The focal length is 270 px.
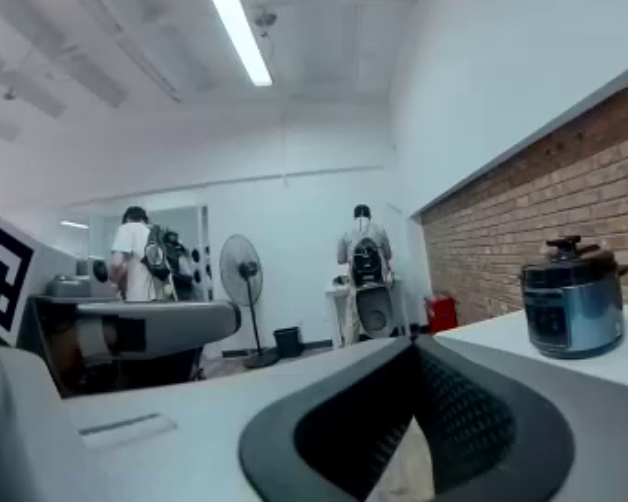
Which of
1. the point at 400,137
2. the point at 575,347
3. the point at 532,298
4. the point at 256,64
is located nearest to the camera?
the point at 575,347

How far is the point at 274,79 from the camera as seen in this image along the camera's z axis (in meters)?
3.02

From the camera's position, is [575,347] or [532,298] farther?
[532,298]

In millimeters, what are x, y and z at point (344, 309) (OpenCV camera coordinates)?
(303, 628, 2997)

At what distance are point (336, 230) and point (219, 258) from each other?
4.701 feet

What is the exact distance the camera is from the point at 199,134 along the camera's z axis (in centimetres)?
363.0

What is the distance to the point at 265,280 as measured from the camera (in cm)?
341.7

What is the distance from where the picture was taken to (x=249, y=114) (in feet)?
11.62

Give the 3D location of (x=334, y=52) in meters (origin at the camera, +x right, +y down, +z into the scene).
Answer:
(0.091, -2.078, 2.510)

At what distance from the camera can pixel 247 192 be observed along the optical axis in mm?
3503

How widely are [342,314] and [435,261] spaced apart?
1154mm

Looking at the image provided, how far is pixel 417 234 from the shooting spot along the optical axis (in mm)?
3124

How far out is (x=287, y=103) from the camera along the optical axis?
136.75 inches

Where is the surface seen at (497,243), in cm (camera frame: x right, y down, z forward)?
(104.3, -1.4, 135.7)

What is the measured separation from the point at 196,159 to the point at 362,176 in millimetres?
2194

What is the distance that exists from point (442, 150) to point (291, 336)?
255.4 centimetres

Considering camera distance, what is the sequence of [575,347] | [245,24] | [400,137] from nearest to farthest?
[575,347] → [245,24] → [400,137]

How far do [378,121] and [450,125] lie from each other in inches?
80.00

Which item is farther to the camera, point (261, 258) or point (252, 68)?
point (261, 258)

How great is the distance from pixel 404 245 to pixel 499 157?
2.18 meters

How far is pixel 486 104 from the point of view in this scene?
98.6 centimetres

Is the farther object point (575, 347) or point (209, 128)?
point (209, 128)

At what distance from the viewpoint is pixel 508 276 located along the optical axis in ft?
4.21
